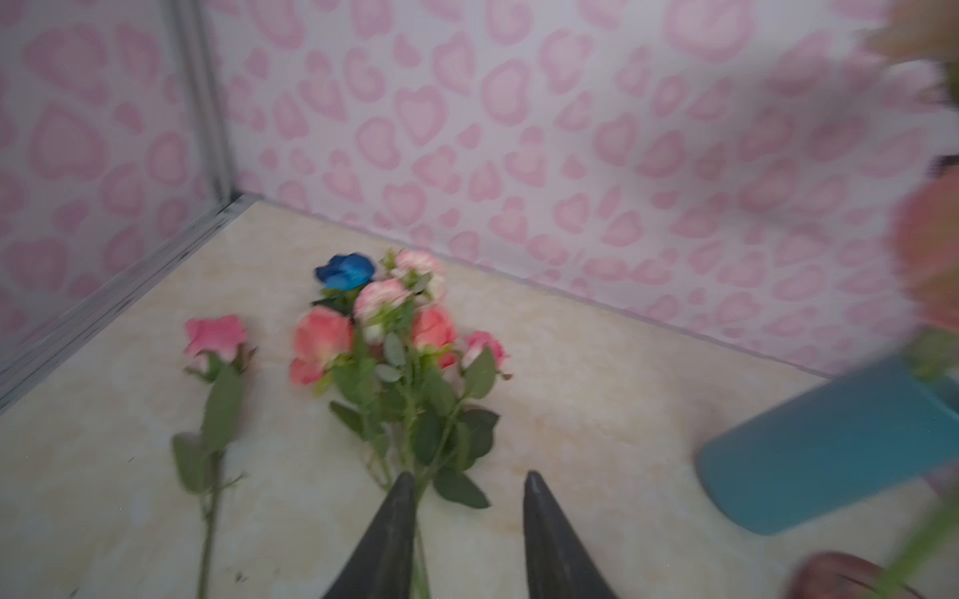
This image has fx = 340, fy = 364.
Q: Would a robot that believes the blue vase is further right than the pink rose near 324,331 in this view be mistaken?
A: No.
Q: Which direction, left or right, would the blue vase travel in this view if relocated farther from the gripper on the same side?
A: Right.
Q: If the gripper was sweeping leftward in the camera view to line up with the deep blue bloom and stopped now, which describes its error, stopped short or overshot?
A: Stopped short.
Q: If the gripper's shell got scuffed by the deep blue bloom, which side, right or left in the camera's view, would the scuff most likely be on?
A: Left.
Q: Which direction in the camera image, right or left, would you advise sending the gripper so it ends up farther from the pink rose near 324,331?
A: Right.
